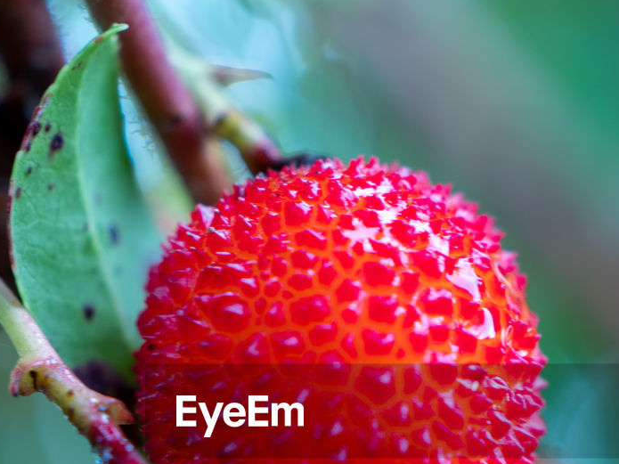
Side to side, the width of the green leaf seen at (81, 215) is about 7 millimetres.
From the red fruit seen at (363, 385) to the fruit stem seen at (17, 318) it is 16 millimetres.
